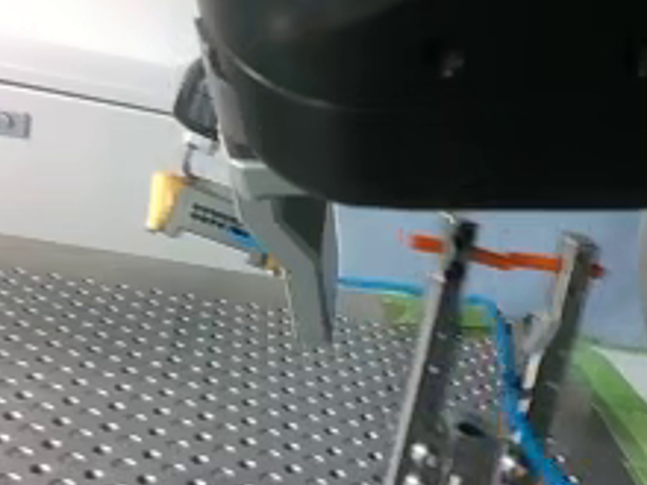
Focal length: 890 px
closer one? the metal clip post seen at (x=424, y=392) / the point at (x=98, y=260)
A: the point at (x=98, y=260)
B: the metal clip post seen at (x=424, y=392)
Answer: B
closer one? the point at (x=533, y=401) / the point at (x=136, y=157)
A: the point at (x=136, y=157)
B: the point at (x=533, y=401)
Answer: B
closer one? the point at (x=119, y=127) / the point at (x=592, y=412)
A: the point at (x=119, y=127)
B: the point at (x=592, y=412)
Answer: B
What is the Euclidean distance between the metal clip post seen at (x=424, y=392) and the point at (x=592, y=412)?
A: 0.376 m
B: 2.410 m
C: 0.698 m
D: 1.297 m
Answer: A
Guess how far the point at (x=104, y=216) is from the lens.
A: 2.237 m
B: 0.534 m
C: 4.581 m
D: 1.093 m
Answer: D
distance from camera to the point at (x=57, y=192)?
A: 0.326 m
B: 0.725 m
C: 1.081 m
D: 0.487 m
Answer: C
